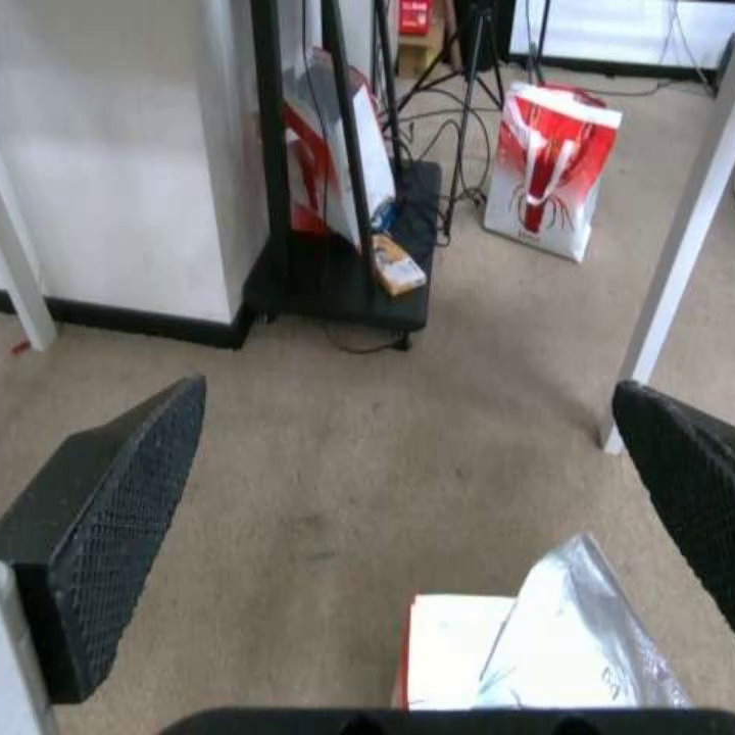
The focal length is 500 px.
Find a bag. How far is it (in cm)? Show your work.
Position in the image: (555, 129)
Opposite edges: (497, 154), (598, 181)
Apparent size = sqrt((598 - 497)^2 + (181 - 154)^2) = 105 px
Physical size ≈ 26.7 cm
Distance = focal length * physical size / apparent size = 500 * 26.7 / 105 = 127.1 cm
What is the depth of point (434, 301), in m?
1.239
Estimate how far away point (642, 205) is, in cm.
161.6
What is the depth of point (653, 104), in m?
2.272
